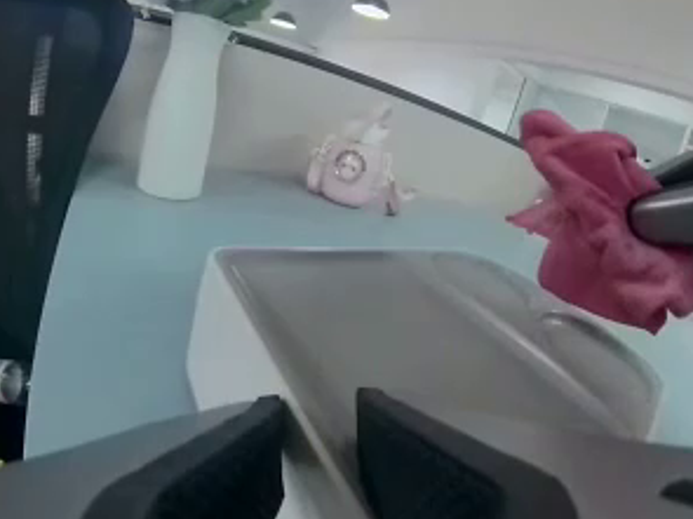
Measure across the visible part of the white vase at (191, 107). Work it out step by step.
Actual span ≈ 8.2 cm
Endpoints: (152, 101), (215, 111)
Span in pixels = √((215 − 152)² + (111 − 101)²) = 64 px
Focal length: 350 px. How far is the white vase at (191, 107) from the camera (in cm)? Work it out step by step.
Depth = focal length × actual span / span in pixels = 350 × 8.2 / 64 = 44.8 cm
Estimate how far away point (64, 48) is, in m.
0.350
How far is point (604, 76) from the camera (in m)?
2.794
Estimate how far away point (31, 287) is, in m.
0.376
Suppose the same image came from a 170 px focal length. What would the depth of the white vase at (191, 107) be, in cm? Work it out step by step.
Depth = focal length × actual span / span in pixels = 170 × 8.2 / 64 = 21.8 cm
